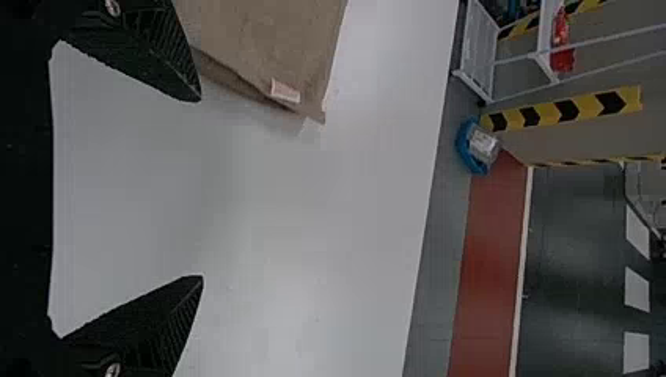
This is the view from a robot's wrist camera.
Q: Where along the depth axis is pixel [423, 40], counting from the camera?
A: roughly 1.6 feet
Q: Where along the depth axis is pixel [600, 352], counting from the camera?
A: roughly 13.1 feet
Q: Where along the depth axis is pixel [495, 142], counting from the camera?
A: roughly 6.7 feet
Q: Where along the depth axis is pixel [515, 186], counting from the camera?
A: roughly 8.6 feet
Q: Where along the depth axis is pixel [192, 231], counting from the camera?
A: roughly 0.9 feet
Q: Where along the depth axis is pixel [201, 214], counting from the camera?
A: roughly 0.9 feet
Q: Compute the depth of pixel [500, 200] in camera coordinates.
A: roughly 8.0 feet
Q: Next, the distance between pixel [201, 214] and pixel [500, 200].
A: roughly 8.2 feet
